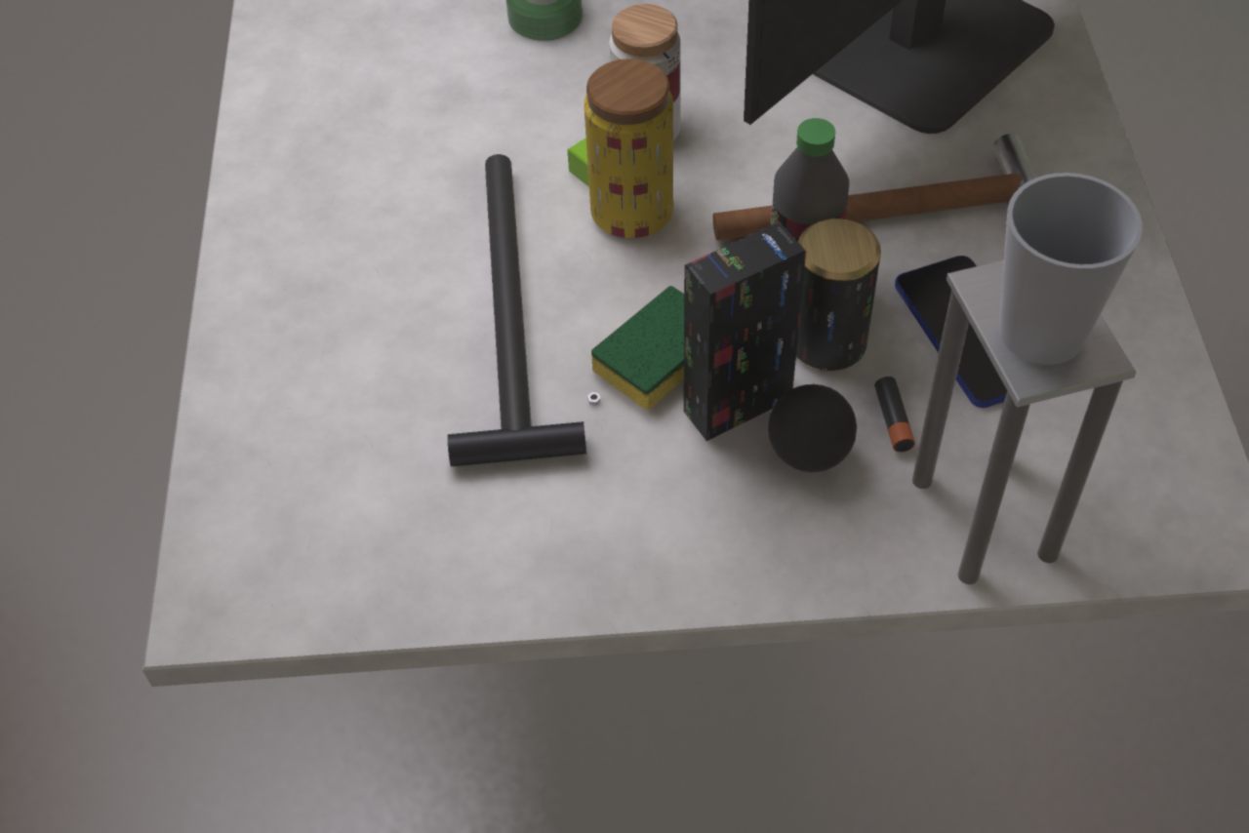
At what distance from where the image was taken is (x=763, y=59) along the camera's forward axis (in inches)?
51.31

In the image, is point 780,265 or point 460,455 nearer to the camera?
point 780,265

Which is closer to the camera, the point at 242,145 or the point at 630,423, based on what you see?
the point at 630,423

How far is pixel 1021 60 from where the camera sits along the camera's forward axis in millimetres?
1529

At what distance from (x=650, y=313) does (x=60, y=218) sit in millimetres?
1716

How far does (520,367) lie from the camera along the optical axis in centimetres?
129.4

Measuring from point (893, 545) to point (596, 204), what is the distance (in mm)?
414

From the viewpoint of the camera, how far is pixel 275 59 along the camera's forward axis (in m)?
1.572

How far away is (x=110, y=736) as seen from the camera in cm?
210.2

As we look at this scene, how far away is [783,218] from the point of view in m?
1.274

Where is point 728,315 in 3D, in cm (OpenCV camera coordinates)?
(7.7, -7.5, 115.8)

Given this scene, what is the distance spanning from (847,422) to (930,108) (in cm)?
42.5

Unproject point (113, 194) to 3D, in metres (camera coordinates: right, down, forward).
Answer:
(-0.892, -0.388, 2.725)

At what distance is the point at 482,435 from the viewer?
4.096ft

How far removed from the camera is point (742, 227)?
1388 millimetres

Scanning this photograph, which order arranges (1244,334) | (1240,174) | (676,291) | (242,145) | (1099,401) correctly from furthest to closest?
(1240,174) → (1244,334) → (242,145) → (676,291) → (1099,401)

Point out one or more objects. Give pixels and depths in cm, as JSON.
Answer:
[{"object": "ball", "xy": [812, 428], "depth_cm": 119.9}, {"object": "box", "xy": [742, 329], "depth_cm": 118.0}]

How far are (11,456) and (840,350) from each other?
157.4 cm
